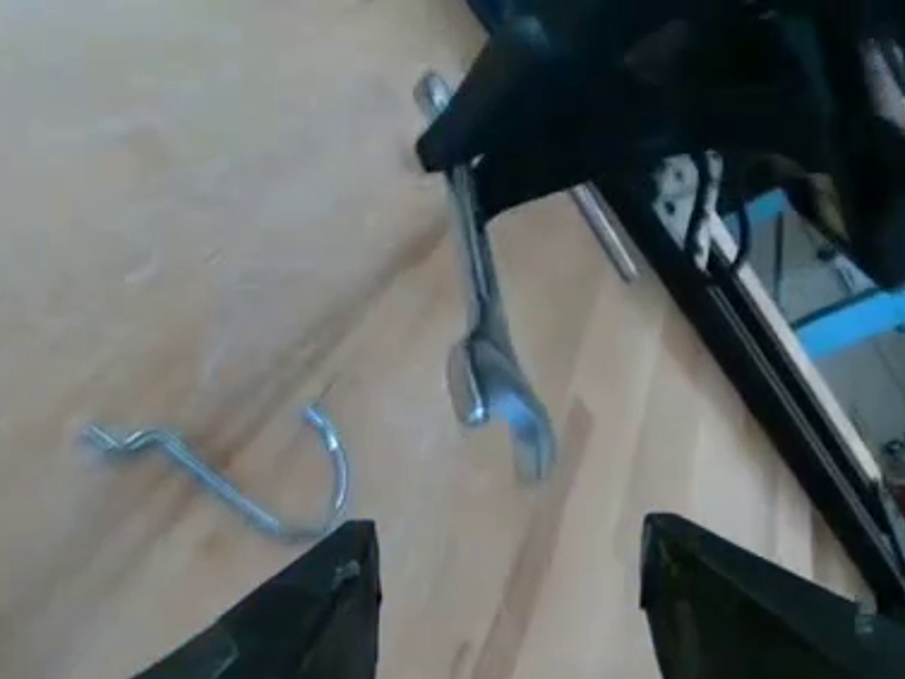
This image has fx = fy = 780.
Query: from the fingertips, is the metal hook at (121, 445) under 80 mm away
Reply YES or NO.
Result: NO
